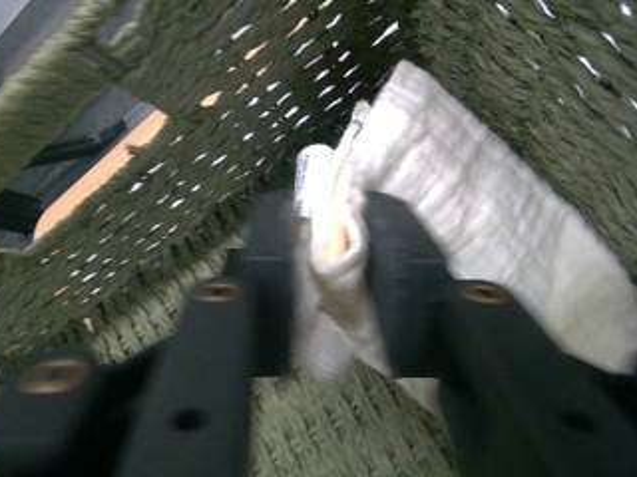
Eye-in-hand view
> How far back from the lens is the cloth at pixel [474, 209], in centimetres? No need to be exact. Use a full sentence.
The cloth at pixel [474, 209] lies at roughly 14 centimetres from the camera.
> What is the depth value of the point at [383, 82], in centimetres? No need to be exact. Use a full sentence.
In this image, the depth of the point at [383, 82] is roughly 19 centimetres.
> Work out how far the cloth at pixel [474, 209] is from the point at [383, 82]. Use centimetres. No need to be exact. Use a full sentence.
A straight line from the cloth at pixel [474, 209] to the point at [383, 82] would be 8 centimetres long.
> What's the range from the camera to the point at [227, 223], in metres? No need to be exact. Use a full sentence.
The point at [227, 223] lies at roughly 0.20 metres from the camera.
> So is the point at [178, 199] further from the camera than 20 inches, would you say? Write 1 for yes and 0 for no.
0
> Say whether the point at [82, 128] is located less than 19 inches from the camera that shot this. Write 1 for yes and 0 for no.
0
